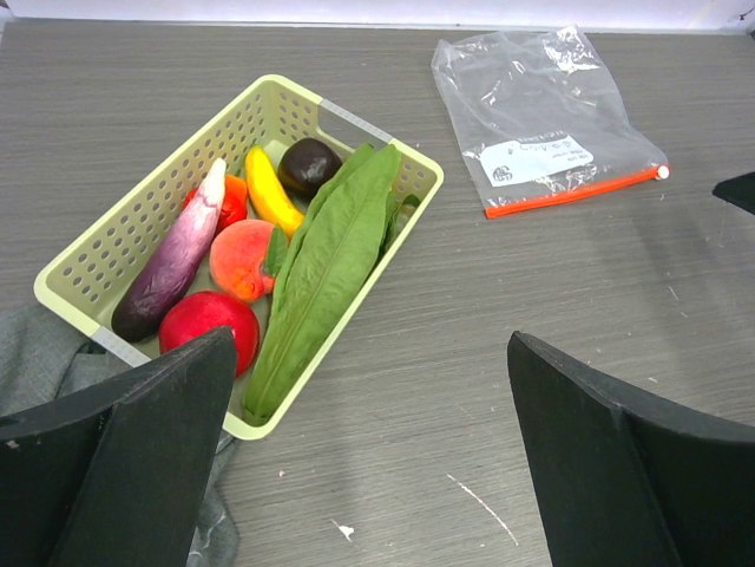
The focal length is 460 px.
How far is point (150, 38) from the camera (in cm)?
56.0
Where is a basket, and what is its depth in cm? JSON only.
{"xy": [83, 284], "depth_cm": 37.1}
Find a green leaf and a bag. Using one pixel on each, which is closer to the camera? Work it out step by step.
Green leaf: pixel (278, 242), depth ~ 38.9 cm
Bag: pixel (546, 136), depth ~ 58.9 cm
Comparison: 38.9 < 58.9
Answer: green leaf
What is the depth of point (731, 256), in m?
0.553
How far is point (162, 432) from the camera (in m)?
0.098
